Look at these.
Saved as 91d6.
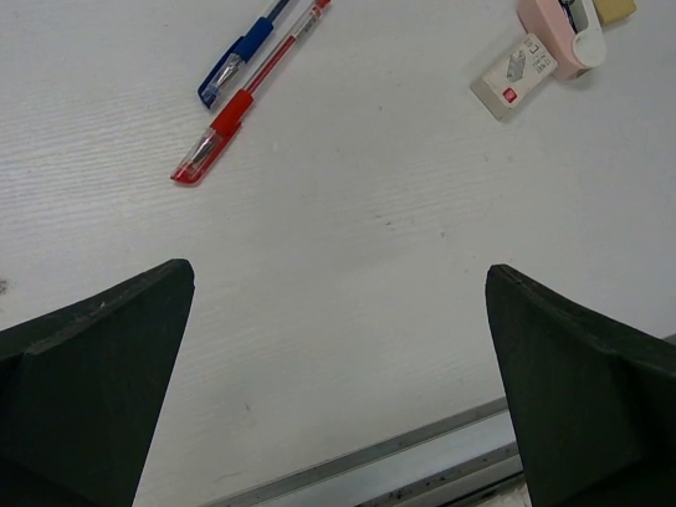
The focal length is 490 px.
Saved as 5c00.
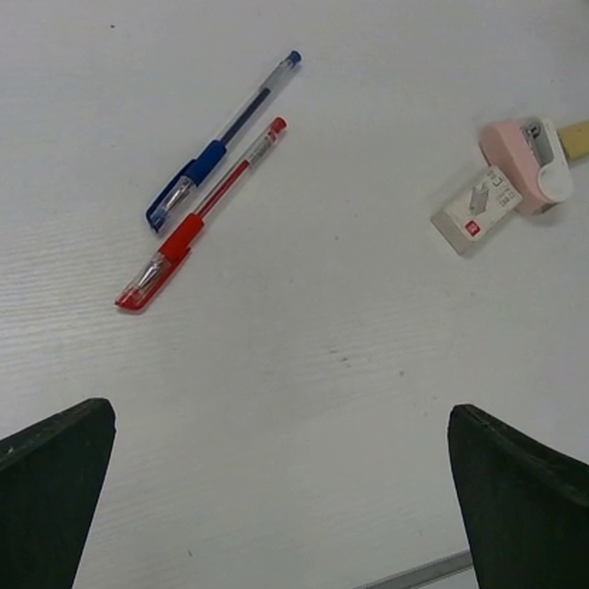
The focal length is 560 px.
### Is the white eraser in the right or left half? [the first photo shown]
right

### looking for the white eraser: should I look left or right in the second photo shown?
right

